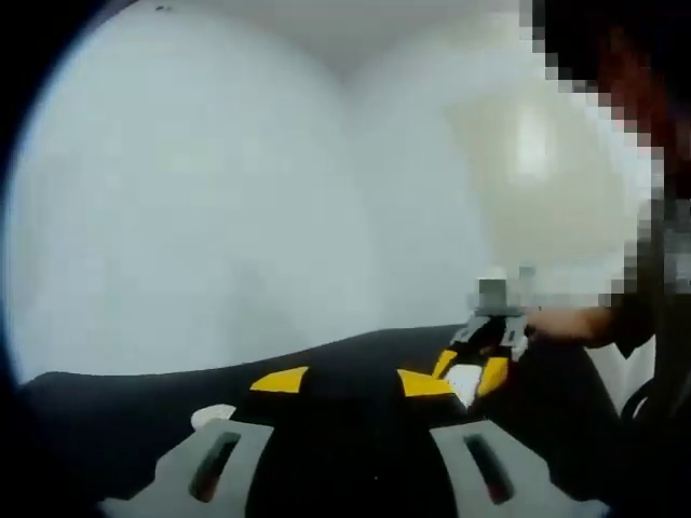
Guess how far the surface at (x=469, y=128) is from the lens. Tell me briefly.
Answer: About 65.9 centimetres.
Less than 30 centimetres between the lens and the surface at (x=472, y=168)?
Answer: no
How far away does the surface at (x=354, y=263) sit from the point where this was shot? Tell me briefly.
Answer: 85.8 centimetres, roughly.
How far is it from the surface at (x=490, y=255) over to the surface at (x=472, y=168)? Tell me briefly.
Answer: Close to 31.0 centimetres.
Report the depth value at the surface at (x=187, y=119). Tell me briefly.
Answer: 42.4 centimetres.
